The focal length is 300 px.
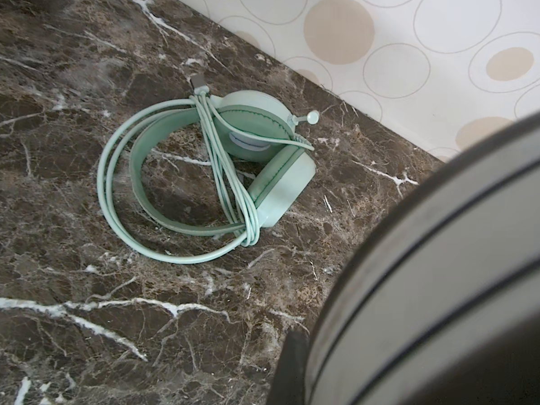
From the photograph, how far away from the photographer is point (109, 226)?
351 millimetres

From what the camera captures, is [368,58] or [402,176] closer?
[368,58]

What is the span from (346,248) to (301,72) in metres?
0.283

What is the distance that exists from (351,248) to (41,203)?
1.215ft

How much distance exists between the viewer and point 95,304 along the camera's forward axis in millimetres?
330

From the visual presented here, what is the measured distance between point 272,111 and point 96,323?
26.3 cm

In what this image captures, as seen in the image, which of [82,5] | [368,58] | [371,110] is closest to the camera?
[82,5]

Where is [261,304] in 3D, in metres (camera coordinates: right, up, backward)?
(-0.006, -0.114, -0.385)

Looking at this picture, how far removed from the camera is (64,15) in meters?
0.386

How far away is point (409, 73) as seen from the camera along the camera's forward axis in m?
0.444

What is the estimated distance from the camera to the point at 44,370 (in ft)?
1.008

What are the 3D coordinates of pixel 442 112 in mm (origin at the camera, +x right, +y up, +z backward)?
(306, 148, -488)

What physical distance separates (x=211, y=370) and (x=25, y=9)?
431mm

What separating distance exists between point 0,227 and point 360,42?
463 millimetres

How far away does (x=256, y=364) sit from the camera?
36.7 centimetres

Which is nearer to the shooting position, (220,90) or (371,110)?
(220,90)

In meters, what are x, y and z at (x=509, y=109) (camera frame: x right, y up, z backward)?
(0.396, 0.144, -0.440)

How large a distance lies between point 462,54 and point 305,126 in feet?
0.822

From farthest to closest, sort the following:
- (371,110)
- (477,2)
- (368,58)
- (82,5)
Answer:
1. (371,110)
2. (368,58)
3. (82,5)
4. (477,2)

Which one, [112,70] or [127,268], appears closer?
[127,268]

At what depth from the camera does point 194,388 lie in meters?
0.341

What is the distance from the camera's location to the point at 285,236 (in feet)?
1.370

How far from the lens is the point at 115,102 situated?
0.382m
